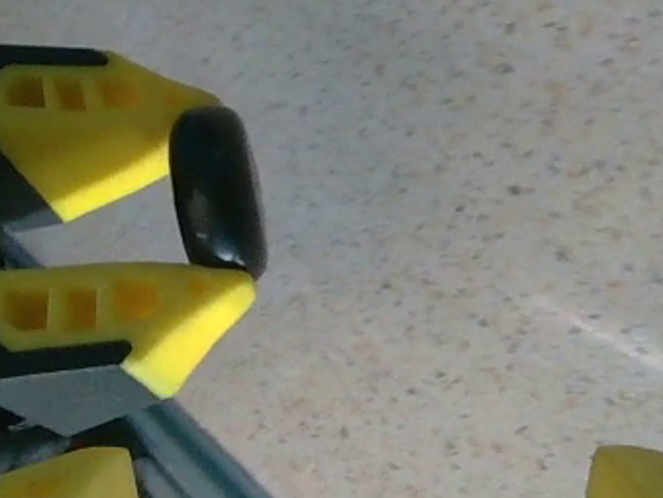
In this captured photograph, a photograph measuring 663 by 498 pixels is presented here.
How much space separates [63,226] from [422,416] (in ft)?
1.08

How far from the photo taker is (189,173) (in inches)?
7.30

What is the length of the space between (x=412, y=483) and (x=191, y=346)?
0.14 meters

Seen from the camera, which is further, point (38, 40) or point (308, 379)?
point (38, 40)

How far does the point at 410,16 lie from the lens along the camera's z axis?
0.823 ft

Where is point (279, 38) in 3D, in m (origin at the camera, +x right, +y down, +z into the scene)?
(-0.021, -0.085, 0.307)

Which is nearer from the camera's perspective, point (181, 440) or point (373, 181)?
point (373, 181)

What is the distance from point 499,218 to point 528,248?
1.3 cm

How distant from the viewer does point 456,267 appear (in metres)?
0.26

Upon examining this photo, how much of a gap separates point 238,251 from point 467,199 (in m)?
0.09

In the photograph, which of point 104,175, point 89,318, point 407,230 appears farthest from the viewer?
point 407,230

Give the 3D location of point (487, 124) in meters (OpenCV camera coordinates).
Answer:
(0.048, -0.039, 0.235)

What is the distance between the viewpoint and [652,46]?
191 mm

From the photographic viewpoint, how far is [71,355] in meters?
0.17

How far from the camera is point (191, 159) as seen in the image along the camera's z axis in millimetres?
186

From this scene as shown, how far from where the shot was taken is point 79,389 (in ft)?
0.58

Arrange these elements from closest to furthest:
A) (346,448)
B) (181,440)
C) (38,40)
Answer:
(346,448) < (181,440) < (38,40)

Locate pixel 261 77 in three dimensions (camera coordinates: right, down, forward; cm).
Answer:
(-2.9, -7.2, 31.9)

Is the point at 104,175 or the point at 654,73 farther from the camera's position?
the point at 104,175

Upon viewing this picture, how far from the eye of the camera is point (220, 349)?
0.39 meters

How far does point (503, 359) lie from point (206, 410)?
20.6cm

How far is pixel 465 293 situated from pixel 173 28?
0.20 m

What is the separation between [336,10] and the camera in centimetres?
27.8
